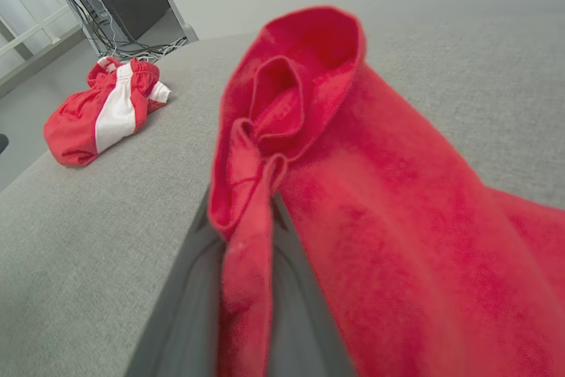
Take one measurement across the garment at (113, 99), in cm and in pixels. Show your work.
Real size ~ 14.7 cm
Opposite edges: (54, 157), (151, 63)
Apparent size = sqrt((151 - 54)**2 + (157 - 63)**2) = 135 px
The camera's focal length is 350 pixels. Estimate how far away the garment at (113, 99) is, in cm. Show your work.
Distance from the camera = focal length * real size / apparent size = 350 * 14.7 / 135 = 38.1 cm
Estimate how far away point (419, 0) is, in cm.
58.7
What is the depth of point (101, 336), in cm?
20.7
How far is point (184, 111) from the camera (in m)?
0.368
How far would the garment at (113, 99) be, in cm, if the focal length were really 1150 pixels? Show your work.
Distance from the camera = focal length * real size / apparent size = 1150 * 14.7 / 135 = 125.2 cm
